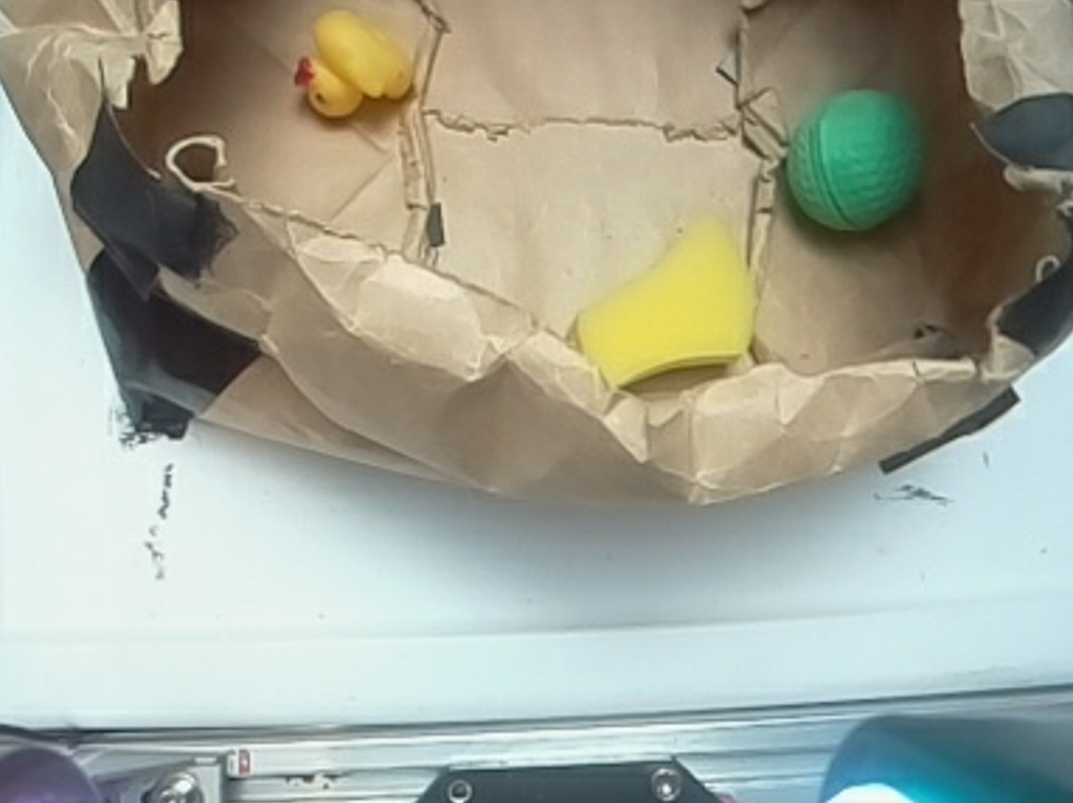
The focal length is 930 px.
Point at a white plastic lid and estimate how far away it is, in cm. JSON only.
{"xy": [571, 607], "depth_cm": 28.6}
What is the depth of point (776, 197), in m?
0.29
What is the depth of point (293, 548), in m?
0.29
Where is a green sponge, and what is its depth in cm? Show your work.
Position in the image: (858, 158)
Opposite edges: (853, 91), (853, 234)
Span in pixels = 234 - 91 = 143 px
True span ≈ 4.1 cm
Distance = focal length · true span / span in pixels = 930 · 4.1 / 143 = 26.7 cm
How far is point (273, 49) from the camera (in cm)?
30.2
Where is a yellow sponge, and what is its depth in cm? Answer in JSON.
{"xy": [681, 313], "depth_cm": 27.1}
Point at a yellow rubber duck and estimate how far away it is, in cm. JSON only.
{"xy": [346, 63], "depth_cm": 28.7}
